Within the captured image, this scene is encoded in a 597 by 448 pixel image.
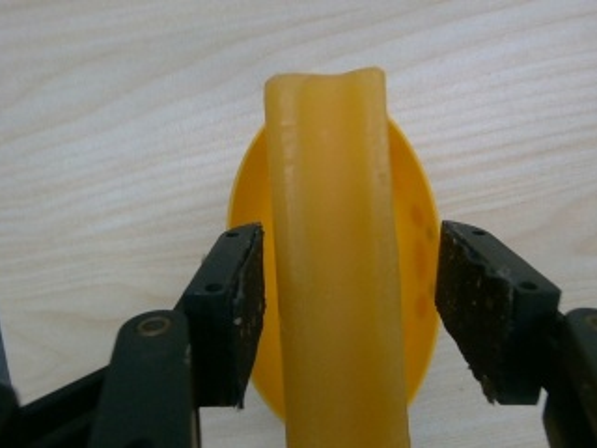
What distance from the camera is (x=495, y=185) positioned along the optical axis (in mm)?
187

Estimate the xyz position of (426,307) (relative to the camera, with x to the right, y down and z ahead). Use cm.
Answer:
(4.5, 2.9, 14.0)

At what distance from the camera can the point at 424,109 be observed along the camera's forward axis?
0.612 ft

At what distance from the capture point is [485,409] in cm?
19.3

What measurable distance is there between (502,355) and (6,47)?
0.760 ft

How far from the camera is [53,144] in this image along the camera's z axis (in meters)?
0.191

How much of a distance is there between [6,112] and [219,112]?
97 mm

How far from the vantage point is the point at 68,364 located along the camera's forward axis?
196 mm

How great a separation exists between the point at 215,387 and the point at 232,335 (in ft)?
0.034

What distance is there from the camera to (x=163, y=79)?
0.620ft

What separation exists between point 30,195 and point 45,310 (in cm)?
5.4

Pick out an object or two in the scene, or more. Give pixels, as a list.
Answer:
- yellow-orange bar [334, 252]

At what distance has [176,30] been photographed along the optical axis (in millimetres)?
188

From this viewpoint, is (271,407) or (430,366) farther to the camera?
(430,366)

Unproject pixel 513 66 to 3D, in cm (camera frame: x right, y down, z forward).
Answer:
(10.2, -7.4, 18.5)

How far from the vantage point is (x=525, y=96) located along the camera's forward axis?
18.5 cm
